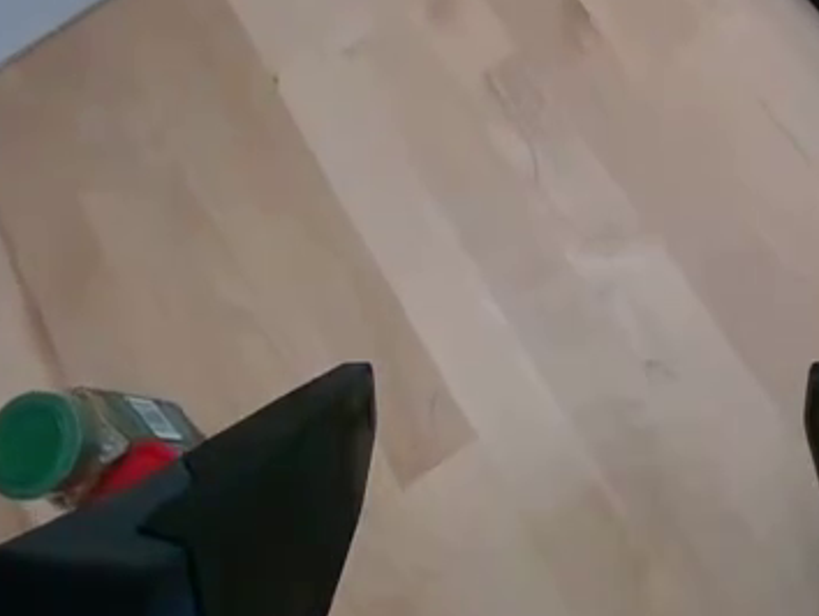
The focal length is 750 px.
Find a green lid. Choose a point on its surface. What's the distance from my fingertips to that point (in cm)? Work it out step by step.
Where the fingertips would meet: at (591, 390), depth ≈ 10.9 cm
Green lid: at (35, 431), depth ≈ 31.1 cm
Ahead = object depth - fingertip depth = 31.1 - 10.9 = 20.2 cm
Right of the fingertips ≈ -21.2 cm
Down from the fingertips ≈ 5.2 cm
Distance = sqrt(ahead^2 + right^2 + down^2) = sqrt(20.2^2 + (-21.2)^2 + 5.2^2) = 29.7 cm
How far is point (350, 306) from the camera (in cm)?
42.3
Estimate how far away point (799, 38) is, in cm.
43.8
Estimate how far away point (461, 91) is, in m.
0.45
